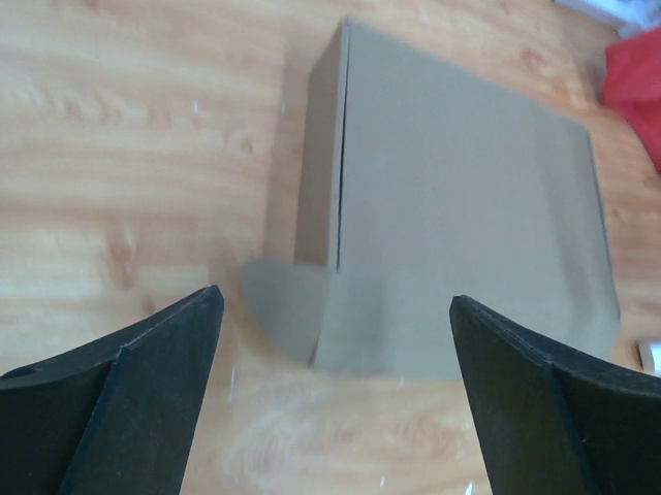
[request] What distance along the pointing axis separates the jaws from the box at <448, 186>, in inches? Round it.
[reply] ~5 in.
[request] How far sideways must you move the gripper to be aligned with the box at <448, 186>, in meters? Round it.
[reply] 0.07 m right.
